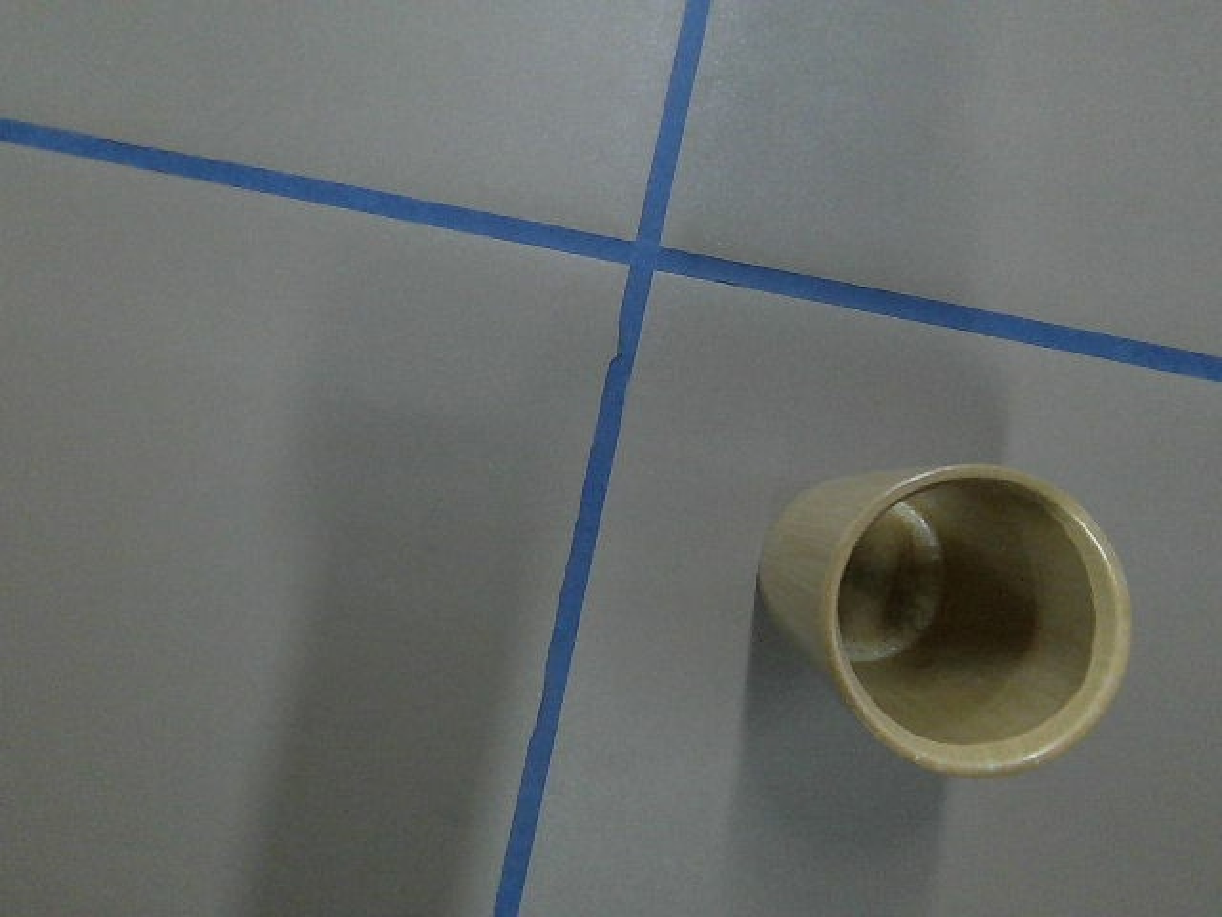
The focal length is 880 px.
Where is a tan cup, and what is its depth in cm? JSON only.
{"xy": [951, 614], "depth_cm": 34.7}
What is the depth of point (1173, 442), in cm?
36.3
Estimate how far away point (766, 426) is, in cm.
36.7
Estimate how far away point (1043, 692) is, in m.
0.266
